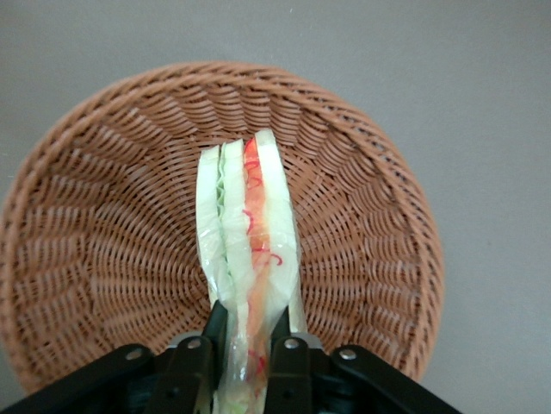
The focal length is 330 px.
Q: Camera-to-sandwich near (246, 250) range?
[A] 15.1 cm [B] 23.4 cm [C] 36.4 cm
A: A
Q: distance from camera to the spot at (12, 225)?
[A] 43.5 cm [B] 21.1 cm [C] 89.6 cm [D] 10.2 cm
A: B
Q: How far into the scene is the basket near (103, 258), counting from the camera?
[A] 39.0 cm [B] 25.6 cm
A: B
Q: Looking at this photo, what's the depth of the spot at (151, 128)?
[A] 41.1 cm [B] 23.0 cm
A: B
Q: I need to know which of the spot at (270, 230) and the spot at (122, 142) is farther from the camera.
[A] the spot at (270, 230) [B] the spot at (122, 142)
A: B
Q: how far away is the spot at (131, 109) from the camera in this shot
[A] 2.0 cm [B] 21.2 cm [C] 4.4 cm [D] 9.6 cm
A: B
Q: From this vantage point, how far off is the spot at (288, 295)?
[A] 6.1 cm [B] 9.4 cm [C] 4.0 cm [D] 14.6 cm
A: D
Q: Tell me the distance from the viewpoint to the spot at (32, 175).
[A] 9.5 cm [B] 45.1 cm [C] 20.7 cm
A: C
